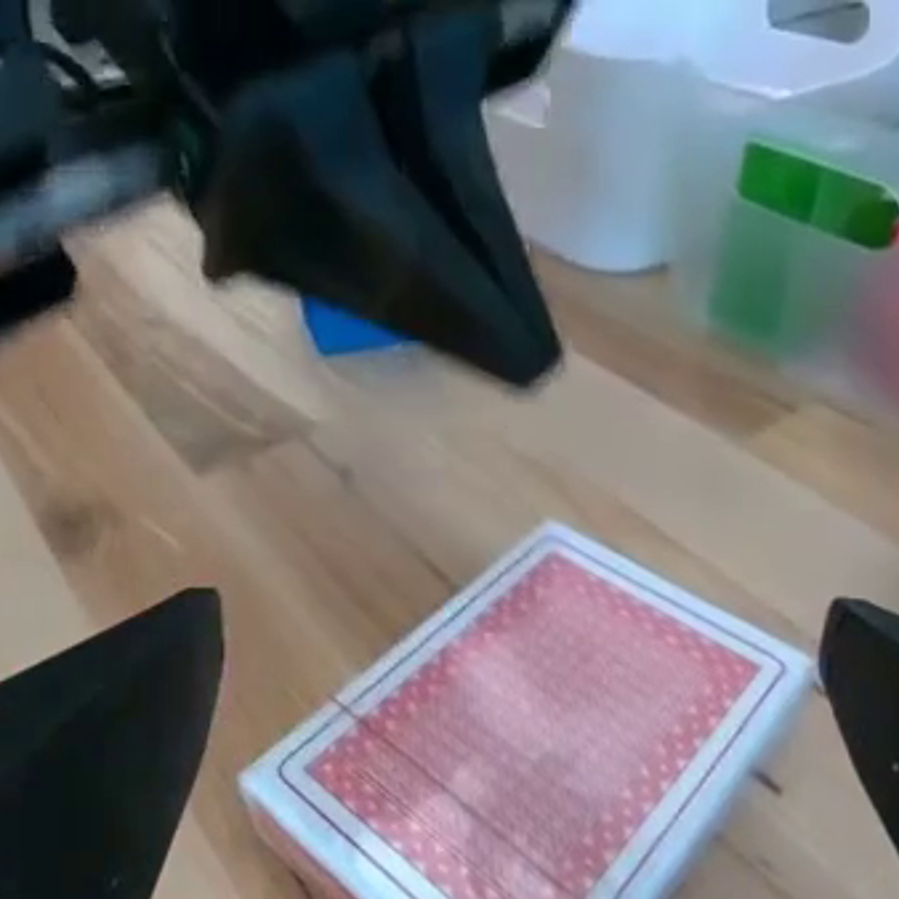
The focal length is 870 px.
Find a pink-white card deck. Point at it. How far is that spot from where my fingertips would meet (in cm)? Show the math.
Where the fingertips would meet: pixel (528, 629), depth ≈ 10.9 cm
Pink-white card deck: pixel (525, 732), depth ≈ 15.8 cm
Forward = object depth - fingertip depth = 15.8 - 10.9 = 4.9 cm
Right of the fingertips ≈ 0.4 cm
Down from the fingertips ≈ 2.7 cm
Distance = sqrt(forward^2 + right^2 + down^2) = sqrt(4.9^2 + 0.4^2 + 2.7^2) = 5.6 cm
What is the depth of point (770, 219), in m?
0.263
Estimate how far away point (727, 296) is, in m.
0.293
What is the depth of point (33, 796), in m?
0.067
